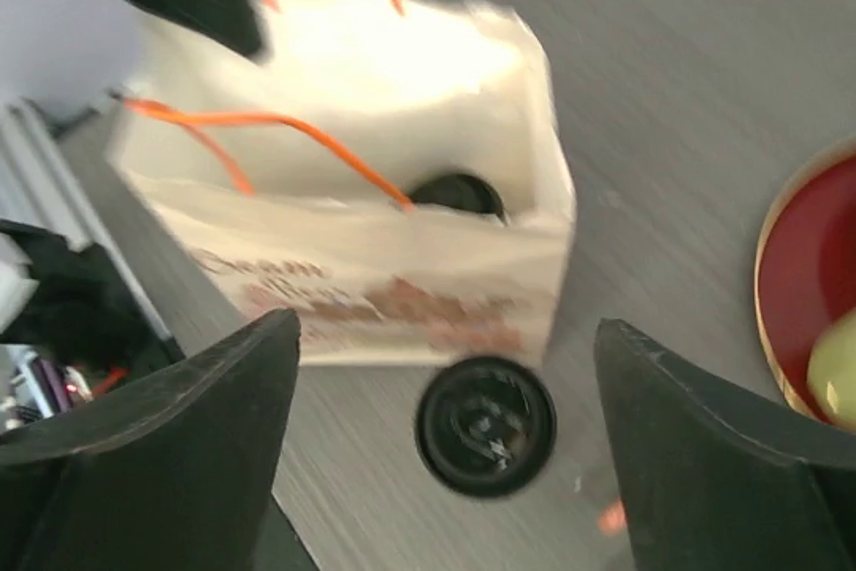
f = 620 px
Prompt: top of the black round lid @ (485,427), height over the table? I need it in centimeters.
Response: 12.1

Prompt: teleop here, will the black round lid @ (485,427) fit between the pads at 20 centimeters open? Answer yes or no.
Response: Yes.

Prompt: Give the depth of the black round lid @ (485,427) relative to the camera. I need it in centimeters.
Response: 37.4

